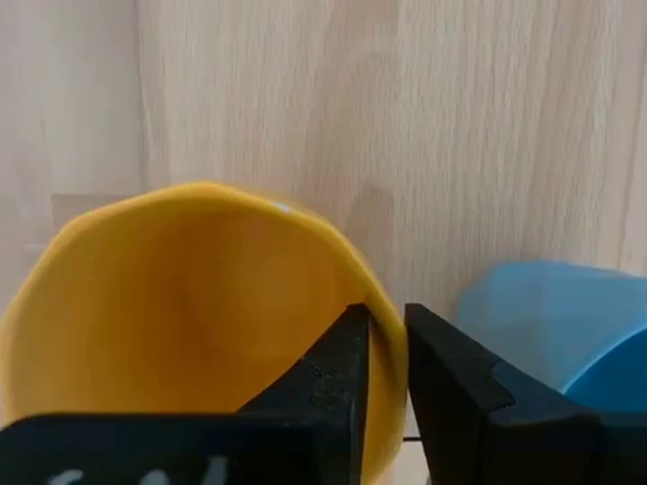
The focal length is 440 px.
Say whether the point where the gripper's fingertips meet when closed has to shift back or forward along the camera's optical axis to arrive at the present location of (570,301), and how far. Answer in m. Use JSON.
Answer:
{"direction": "forward", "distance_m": 0.019}

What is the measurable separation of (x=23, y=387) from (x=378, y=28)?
0.543ft

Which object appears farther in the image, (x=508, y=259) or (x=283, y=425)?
(x=508, y=259)

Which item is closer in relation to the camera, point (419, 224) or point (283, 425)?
point (283, 425)

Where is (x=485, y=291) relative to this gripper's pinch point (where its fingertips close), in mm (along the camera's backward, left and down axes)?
(-67, -50, 1)

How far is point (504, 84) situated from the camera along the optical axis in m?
0.177

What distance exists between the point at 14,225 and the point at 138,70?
105mm

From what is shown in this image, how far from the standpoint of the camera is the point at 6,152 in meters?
0.231

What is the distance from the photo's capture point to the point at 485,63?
0.176 meters

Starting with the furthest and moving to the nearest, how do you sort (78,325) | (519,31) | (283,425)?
(519,31) > (78,325) > (283,425)

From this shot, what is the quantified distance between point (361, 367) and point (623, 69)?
0.236 meters

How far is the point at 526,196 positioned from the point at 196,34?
0.152m

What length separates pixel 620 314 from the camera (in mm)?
105

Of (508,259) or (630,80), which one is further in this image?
(630,80)

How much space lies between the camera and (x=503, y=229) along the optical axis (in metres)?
0.188

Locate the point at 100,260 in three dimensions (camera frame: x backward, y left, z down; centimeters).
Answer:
(-11.0, 5.5, 0.5)

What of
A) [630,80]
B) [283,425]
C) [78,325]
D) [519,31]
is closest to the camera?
[283,425]

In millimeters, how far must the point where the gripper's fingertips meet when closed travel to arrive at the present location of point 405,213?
87

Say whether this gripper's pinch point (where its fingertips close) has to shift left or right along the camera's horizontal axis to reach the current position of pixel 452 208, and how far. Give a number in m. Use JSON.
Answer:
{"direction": "right", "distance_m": 0.039}

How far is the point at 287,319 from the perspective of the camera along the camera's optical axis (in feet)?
0.558

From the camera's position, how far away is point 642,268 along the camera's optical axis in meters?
0.234

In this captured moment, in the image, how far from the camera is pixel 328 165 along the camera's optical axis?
184 mm

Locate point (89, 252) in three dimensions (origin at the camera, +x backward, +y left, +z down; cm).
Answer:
(-10.4, 5.4, 0.2)

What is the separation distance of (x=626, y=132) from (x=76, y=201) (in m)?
0.293

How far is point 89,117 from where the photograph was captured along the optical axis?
0.746 feet

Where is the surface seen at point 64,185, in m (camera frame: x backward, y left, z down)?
(-0.233, 0.134, -0.030)

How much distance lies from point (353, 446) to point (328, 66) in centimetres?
15.2
